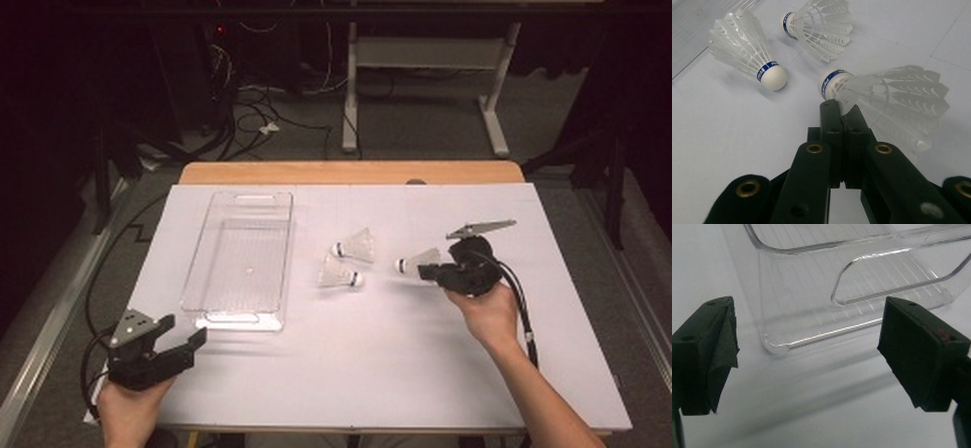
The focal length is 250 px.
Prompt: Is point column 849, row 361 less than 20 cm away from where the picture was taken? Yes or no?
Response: Yes

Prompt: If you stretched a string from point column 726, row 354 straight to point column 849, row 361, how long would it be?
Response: 8.9 cm

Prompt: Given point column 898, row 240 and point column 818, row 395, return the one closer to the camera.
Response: Point column 898, row 240

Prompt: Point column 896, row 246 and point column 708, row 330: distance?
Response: 8.6 cm

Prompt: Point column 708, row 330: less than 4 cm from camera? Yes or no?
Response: No

